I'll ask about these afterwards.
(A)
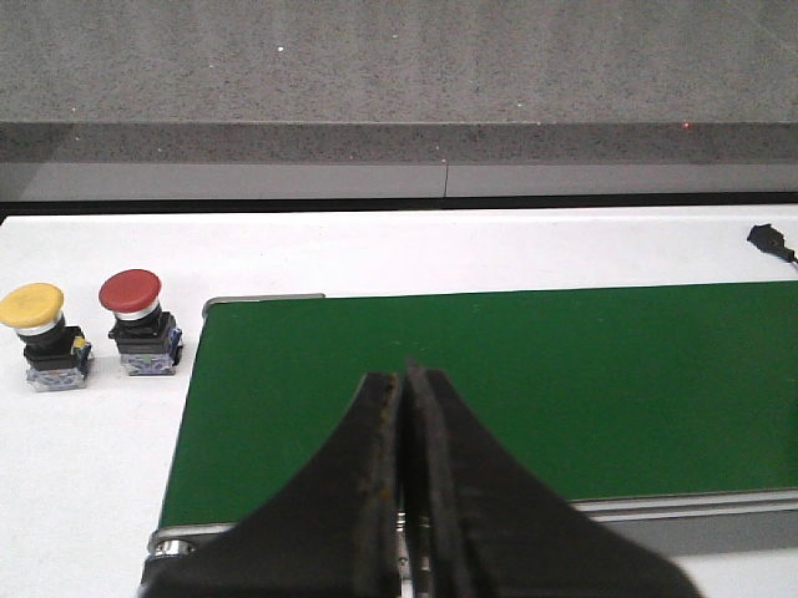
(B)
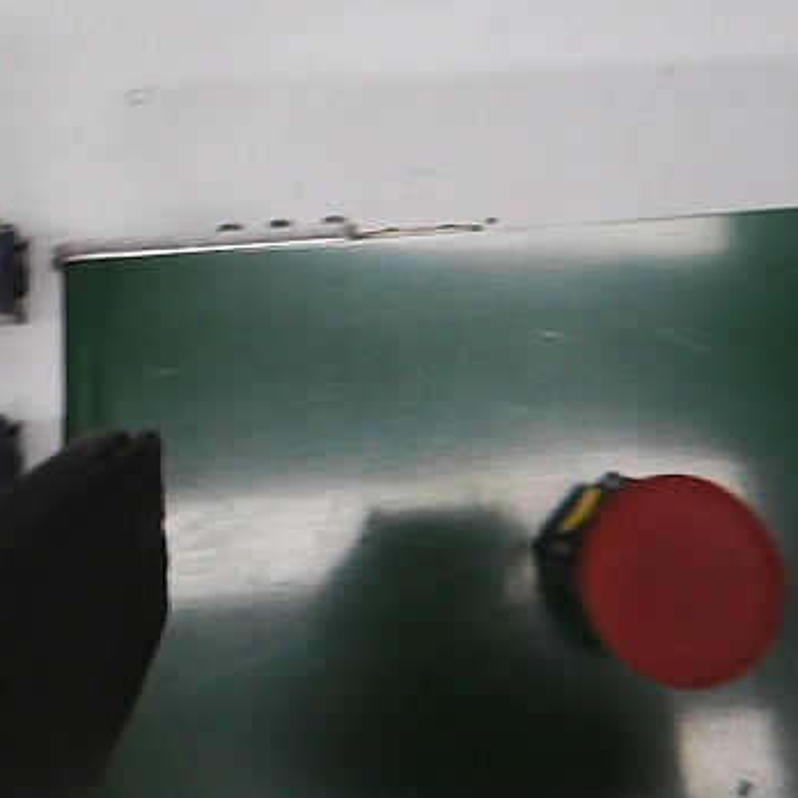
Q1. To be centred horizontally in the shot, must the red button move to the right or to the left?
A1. left

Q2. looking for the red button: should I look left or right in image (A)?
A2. left

